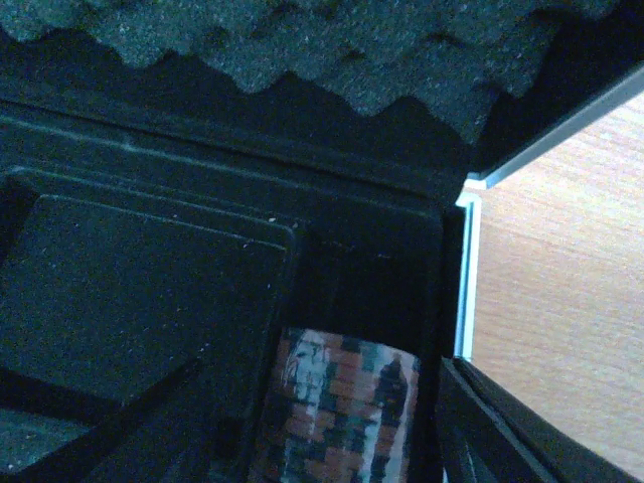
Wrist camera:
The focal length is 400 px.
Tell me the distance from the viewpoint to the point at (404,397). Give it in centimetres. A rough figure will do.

10 centimetres

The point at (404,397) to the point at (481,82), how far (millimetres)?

80 millimetres

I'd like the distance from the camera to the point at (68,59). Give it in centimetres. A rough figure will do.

11 centimetres

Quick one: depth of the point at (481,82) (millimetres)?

98 millimetres

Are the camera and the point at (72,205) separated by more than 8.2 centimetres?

yep

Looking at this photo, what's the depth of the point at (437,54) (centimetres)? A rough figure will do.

9 centimetres

